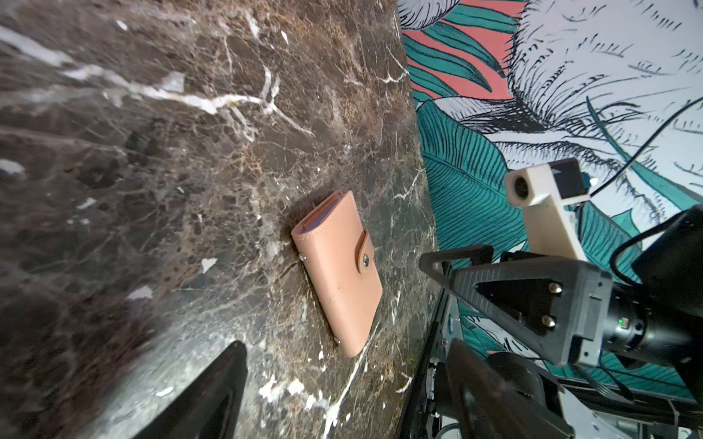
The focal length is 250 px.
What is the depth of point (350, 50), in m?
0.279
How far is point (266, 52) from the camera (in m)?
0.170
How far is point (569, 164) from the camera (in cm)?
20.2
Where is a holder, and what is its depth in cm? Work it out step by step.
Position in the image: (339, 273)
Endpoints: (318, 205), (369, 333)
Span in pixels = sqrt((369 - 318)^2 + (333 - 205)^2) = 138 px
Physical span ≈ 10.9 cm
Distance = focal length * physical span / span in pixels = 250 * 10.9 / 138 = 19.7 cm
